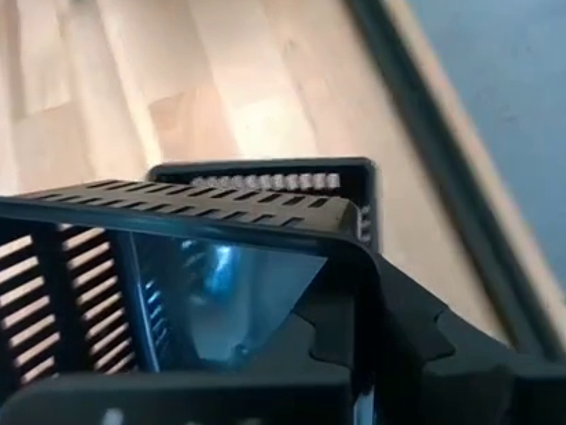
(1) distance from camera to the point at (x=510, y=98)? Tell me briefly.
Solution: Roughly 44.0 inches.
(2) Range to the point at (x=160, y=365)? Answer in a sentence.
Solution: The point at (x=160, y=365) sits about 6.6 inches away.
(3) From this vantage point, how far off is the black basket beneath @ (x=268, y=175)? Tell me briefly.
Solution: Depth: 8.1 inches.
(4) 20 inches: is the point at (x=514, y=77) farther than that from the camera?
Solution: yep
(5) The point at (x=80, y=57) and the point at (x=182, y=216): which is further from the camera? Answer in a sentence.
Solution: I think the point at (x=80, y=57).
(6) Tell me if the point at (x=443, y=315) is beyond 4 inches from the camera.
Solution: nope
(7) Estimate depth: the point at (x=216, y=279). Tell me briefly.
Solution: Roughly 5.8 inches.
